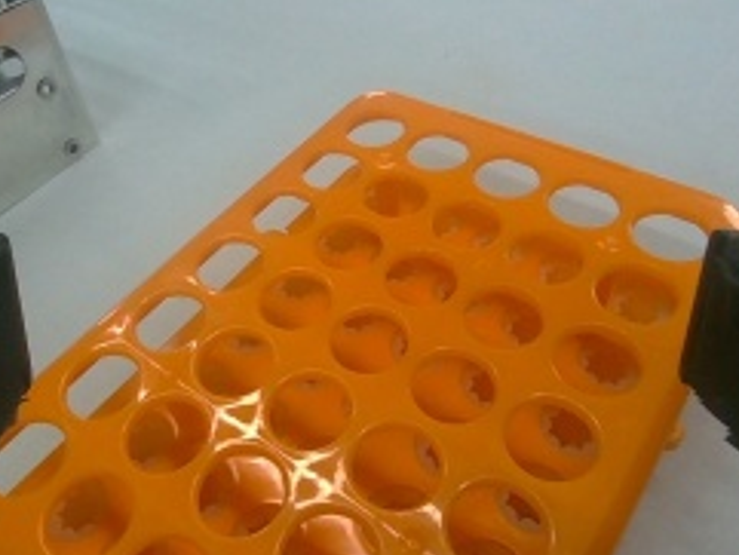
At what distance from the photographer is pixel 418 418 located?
0.469ft

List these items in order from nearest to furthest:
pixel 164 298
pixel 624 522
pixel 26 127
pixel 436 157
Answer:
pixel 624 522
pixel 164 298
pixel 436 157
pixel 26 127

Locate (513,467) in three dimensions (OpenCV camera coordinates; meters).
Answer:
(0.028, 0.037, 0.135)

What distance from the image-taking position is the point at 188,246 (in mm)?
180

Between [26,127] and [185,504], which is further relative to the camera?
[26,127]

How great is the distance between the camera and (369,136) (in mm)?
224

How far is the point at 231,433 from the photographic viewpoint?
0.143 m

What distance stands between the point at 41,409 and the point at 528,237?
0.127 m

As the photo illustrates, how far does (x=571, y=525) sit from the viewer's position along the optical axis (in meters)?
0.127

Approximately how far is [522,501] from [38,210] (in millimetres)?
227

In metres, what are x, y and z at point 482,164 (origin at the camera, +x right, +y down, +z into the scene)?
(0.032, -0.033, 0.197)

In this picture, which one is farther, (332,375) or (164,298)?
(164,298)

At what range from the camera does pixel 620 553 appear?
0.565 feet

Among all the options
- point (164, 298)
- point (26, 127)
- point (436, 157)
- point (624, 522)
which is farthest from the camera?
point (26, 127)

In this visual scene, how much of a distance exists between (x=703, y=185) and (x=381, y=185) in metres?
0.133

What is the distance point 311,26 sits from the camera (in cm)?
35.3

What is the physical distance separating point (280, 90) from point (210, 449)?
0.706 ft

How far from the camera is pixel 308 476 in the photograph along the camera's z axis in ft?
0.447

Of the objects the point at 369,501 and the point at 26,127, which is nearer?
the point at 369,501

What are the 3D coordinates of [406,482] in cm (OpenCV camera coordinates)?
(0.7, 4.2, 13.7)

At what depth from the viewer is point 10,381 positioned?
0.265 ft

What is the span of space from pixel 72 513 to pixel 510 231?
0.405 feet
